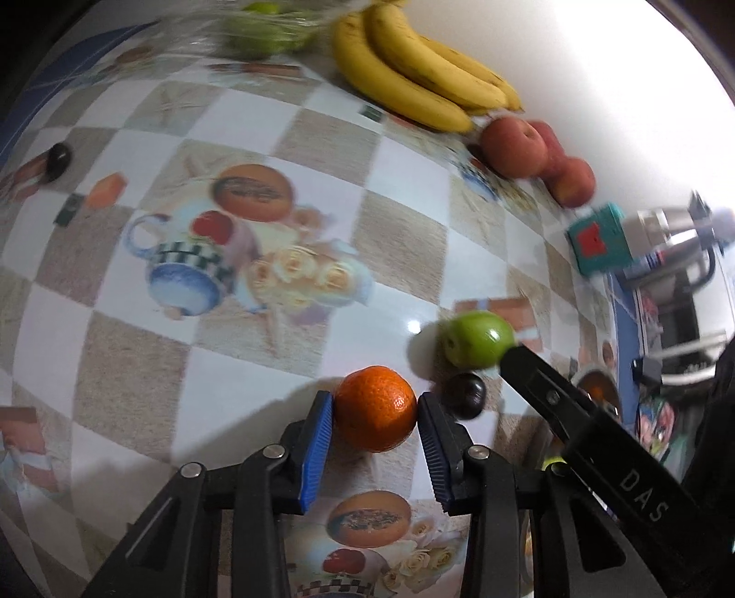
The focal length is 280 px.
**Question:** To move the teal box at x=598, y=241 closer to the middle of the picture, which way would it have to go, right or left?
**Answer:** left

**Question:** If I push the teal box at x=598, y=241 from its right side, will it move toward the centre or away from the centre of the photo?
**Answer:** toward the centre

